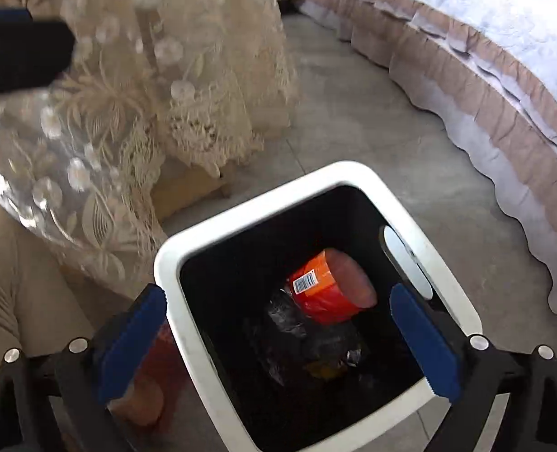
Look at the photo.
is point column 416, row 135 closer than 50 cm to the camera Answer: No.
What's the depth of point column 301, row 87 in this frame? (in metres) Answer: It's roughly 0.762 m from the lens.
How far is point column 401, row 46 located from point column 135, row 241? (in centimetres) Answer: Estimated: 82.1 cm.
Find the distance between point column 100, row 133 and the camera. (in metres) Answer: Looks like 0.204 m.
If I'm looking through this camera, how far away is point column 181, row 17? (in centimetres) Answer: Point column 181, row 17 sits about 16.3 cm away.
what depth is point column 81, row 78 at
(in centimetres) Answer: Looks like 15.7 cm.
